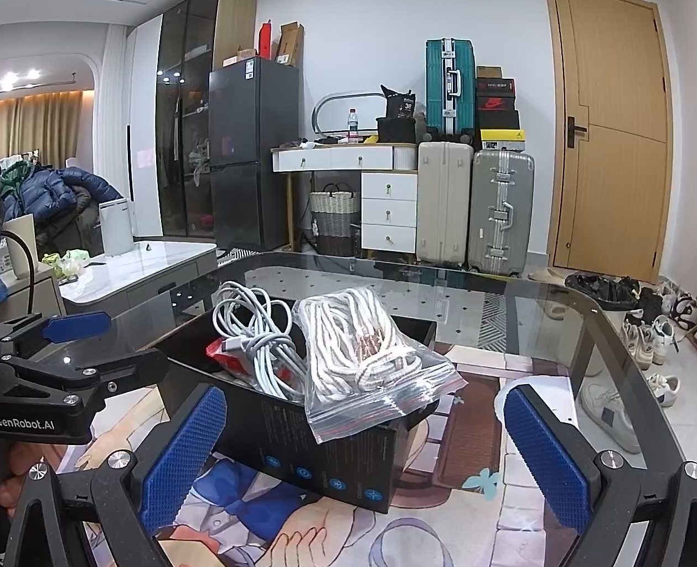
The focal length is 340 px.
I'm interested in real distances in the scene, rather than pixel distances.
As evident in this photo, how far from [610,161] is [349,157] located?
70.25 inches

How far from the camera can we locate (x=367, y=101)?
2.16 m

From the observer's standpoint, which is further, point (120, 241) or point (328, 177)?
point (328, 177)

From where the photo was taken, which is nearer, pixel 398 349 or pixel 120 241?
pixel 398 349

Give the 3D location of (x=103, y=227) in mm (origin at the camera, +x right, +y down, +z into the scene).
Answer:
(-1046, -244, 1158)

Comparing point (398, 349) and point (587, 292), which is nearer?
point (398, 349)

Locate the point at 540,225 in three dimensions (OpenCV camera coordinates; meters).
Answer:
(1.317, -0.412, 2.065)

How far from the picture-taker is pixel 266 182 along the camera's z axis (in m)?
2.29

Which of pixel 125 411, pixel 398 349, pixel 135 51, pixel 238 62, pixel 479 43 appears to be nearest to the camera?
pixel 398 349

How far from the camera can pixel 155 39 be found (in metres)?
2.25

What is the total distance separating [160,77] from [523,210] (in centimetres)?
324.4

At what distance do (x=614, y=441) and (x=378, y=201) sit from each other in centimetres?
192.7

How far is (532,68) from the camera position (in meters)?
1.70

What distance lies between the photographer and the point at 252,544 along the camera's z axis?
14.4 centimetres

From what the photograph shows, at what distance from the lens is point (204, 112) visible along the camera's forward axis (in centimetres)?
236.7

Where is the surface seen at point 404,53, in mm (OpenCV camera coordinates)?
(380, -1648, 2008)

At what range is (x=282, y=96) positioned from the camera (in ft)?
7.39

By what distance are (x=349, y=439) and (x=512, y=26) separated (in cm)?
261.9

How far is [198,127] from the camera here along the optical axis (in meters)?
2.43

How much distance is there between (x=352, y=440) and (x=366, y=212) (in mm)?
1990

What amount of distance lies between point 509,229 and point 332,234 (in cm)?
113.5

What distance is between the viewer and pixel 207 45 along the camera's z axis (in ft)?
7.06

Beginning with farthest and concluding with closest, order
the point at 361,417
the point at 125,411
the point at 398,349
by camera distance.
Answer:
1. the point at 125,411
2. the point at 398,349
3. the point at 361,417
